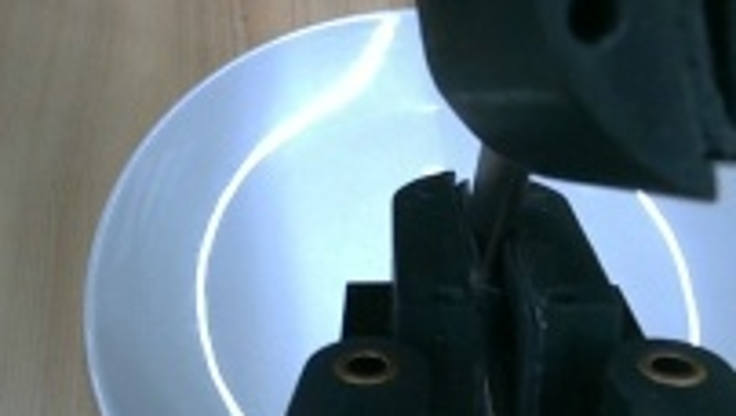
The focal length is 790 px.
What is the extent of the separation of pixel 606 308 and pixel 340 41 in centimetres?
21.0

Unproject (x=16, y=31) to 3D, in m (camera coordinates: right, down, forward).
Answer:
(-0.133, -0.067, 0.304)

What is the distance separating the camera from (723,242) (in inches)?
9.35

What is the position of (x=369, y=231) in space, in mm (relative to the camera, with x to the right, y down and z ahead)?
(1, 7, 251)

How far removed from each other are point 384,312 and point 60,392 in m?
0.165

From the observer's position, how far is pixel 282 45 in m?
0.268

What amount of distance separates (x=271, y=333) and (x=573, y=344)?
160mm

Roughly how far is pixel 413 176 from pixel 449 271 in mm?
178

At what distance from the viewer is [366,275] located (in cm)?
24.2

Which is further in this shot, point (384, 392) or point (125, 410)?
point (125, 410)

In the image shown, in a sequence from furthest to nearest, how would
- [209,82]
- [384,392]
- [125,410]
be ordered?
[209,82] > [125,410] > [384,392]

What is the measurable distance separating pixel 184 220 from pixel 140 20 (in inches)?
4.32

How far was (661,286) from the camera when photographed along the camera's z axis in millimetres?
238

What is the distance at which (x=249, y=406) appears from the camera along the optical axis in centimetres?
21.5

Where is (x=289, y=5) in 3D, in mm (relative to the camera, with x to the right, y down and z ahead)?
(-31, -81, 318)

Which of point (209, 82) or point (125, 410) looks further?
point (209, 82)

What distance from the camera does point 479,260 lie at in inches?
3.55

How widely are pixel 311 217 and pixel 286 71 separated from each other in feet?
0.171

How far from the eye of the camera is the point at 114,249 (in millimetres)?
223

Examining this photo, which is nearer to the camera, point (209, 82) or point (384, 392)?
point (384, 392)

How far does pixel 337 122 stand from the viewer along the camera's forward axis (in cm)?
26.7

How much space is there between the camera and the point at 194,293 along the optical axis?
230mm

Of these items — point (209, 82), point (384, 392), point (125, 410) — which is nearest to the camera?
point (384, 392)
